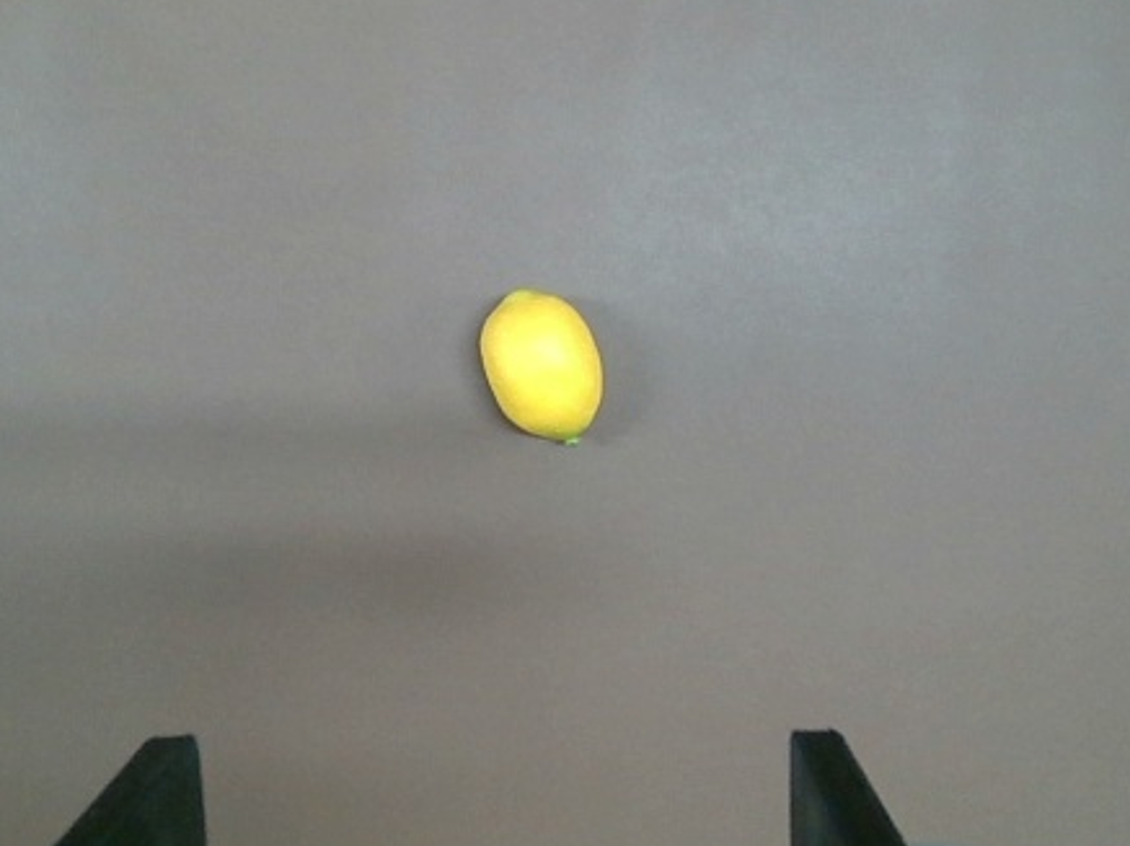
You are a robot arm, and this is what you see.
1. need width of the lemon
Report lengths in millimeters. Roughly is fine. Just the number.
65
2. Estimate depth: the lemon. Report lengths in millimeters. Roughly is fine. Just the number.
547
